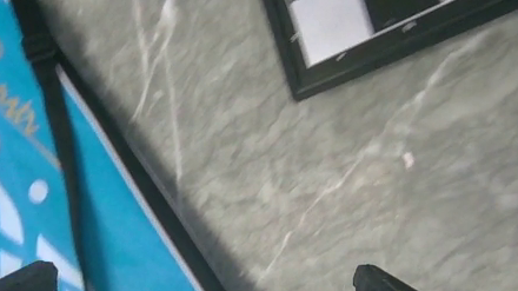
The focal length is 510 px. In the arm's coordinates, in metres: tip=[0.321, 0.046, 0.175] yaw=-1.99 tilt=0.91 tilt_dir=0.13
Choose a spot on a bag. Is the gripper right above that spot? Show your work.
Bag: pixel (17, 161)
Going straight down, the gripper lands at: (378, 211)
Gap right in the picture ≈ -0.270 m
Gap up in the picture ≈ 0.023 m
Picture right, in the arm's axes = (cos(yaw), sin(yaw)) = (cos(-1.99), sin(-1.99)) = (-0.407, -0.913)
Picture up, in the arm's axes = (-sin(yaw), cos(yaw)) = (0.913, -0.407)
Move = gap right × picture right + gap up × picture up = -0.270 × (-0.407, -0.913) + 0.023 × (0.913, -0.407) = (0.131, 0.237) m
Goal = tip + move = (0.321, 0.046) + (0.131, 0.237) = (0.452, 0.283) m
Length of the move = √(0.131² + 0.237²) = 0.271 m
Lined up (within 0.02 m)? 0.271 ≥ 0.02, so no
